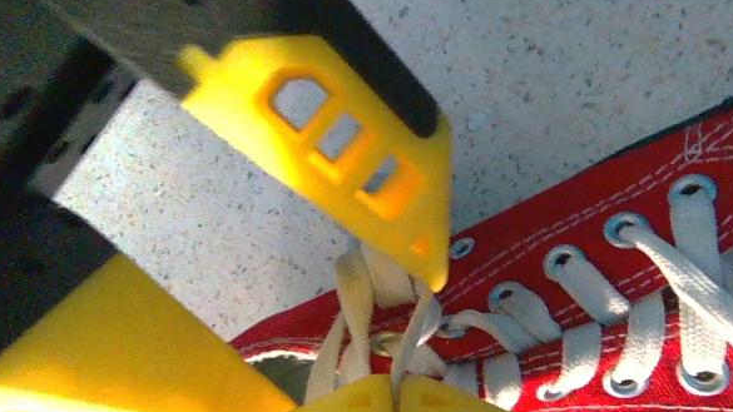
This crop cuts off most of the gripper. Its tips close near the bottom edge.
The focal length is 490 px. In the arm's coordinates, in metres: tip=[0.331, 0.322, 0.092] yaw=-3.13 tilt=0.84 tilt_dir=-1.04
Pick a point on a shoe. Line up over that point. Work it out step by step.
Shoe: pixel (612, 308)
Going straight down, the gripper lands at: (514, 374)
Offset right in the image ≈ 0.036 m
Offset up in the image ≈ 0.018 m
Image right, in the arm's axes = (cos(yaw), sin(yaw)) = (cos(-3.13), sin(-3.13)) = (-1.000, -0.012)
Image up, in the arm's axes = (-sin(yaw), cos(yaw)) = (0.012, -1.000)
Move = offset right * image right + offset up * image up = 0.036 * (-1.000, -0.012) + 0.018 * (0.012, -1.000) = (-0.036, -0.018) m
New position = tip + move = (0.331, 0.322) + (-0.036, -0.018) = (0.295, 0.304) m
Distance to move = sqrt((-0.036)^2 + (-0.018)^2) = 0.040 m
Lined up to begin with (within 0.02 m)? 0.040 >= 0.02, so no
